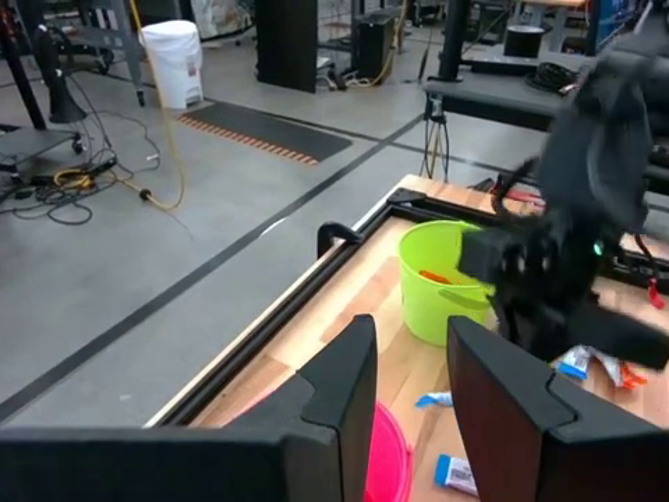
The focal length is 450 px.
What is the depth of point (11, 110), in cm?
349.9
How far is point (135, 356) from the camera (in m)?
1.66
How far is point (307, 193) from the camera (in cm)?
272.5
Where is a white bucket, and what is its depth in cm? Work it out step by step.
Location: (170, 41)
Opposite edges: (154, 69), (202, 59)
Span in pixels = √((202 - 154)² + (69 - 59)²) = 49 px
True span ≈ 38.6 cm
Depth = focal length × true span / span in pixels = 450 × 38.6 / 49 = 354.5 cm
